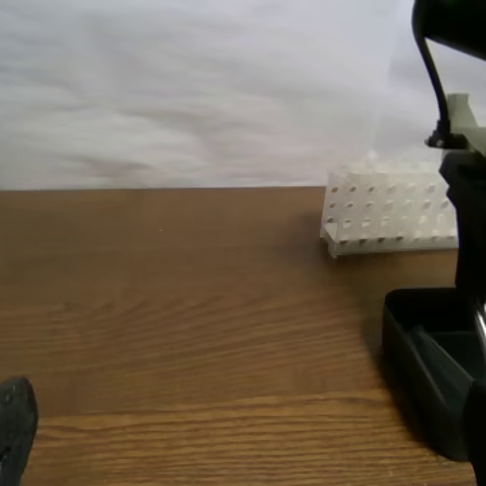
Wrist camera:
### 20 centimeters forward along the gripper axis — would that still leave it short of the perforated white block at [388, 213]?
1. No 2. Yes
2. Yes

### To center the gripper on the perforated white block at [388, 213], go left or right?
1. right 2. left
1. right

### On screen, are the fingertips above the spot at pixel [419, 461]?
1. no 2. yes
2. yes

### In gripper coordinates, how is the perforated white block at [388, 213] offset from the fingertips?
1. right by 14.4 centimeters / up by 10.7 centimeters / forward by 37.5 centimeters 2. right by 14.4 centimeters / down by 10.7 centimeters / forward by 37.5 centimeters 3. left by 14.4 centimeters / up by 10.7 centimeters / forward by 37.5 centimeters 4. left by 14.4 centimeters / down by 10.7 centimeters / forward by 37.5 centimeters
2. right by 14.4 centimeters / down by 10.7 centimeters / forward by 37.5 centimeters

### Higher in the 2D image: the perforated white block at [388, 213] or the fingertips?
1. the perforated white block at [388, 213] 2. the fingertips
1. the perforated white block at [388, 213]

